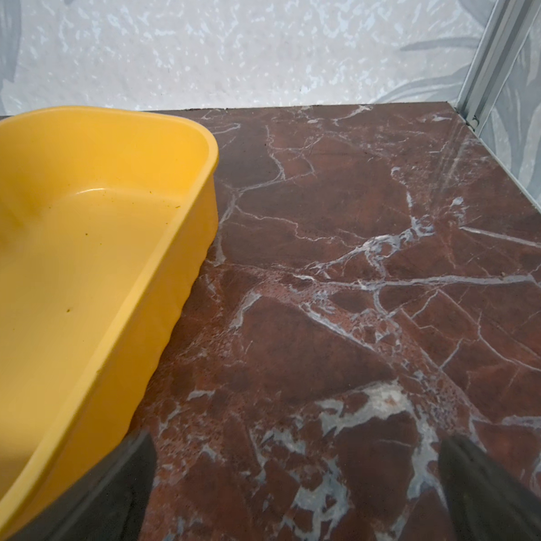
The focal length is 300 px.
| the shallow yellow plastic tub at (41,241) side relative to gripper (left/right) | left |
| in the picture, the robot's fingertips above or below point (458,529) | above |
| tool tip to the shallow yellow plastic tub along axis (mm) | 146 |
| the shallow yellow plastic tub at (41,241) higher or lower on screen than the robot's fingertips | higher |
